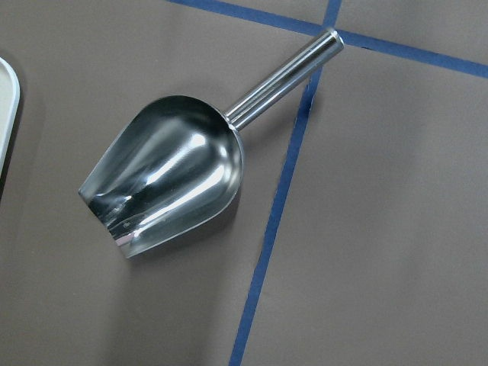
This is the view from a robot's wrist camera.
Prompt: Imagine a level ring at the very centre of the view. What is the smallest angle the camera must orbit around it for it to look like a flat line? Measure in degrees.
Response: Roughly 85°.

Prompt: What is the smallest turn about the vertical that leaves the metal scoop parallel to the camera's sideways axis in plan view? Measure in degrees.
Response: Roughly 38°.

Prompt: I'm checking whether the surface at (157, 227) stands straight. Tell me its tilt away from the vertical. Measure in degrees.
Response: Roughly 73°.

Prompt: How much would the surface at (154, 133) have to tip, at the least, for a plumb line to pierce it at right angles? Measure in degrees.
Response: Roughly 22°.

